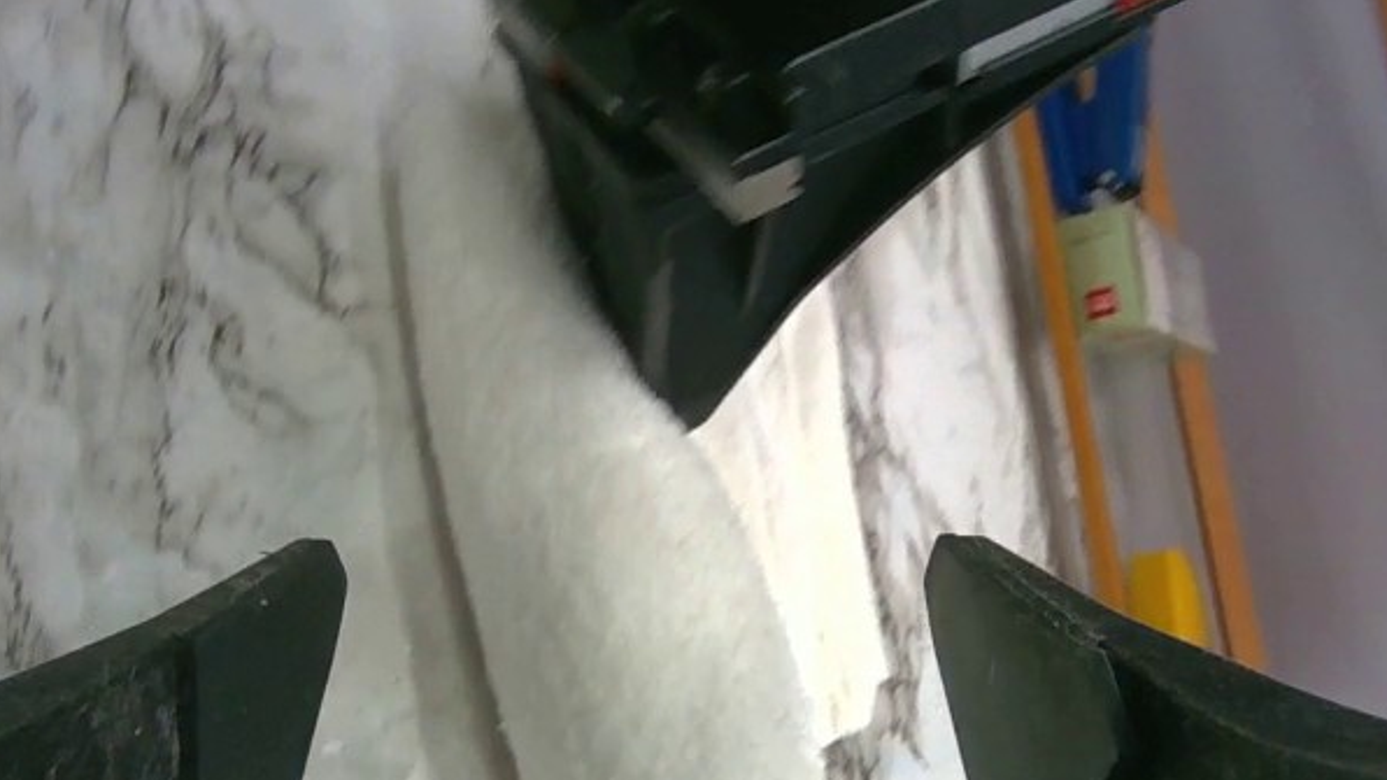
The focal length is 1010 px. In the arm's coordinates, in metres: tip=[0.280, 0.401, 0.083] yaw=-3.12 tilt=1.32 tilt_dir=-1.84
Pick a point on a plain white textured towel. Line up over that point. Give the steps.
Plain white textured towel: at (629, 622)
Going straight down, the gripper lands at: (380, 604)
Offset right in the image ≈ 0.020 m
Offset up in the image ≈ -0.005 m
Image right, in the arm's axes = (cos(yaw), sin(yaw)) = (cos(-3.12), sin(-3.12)) = (-1.000, -0.022)
Image up, in the arm's axes = (-sin(yaw), cos(yaw)) = (0.022, -1.000)
Move = offset right × image right + offset up × image up = 0.020 × (-1.000, -0.022) + (-0.005) × (0.022, -1.000) = (-0.020, 0.005) m
Target = tip + move = (0.280, 0.401) + (-0.020, 0.005) = (0.260, 0.406) m
Distance to move = √((-0.020)² + 0.005²) = 0.021 m
Lined up already (within 0.02 m)? 0.021 ≥ 0.02, so no
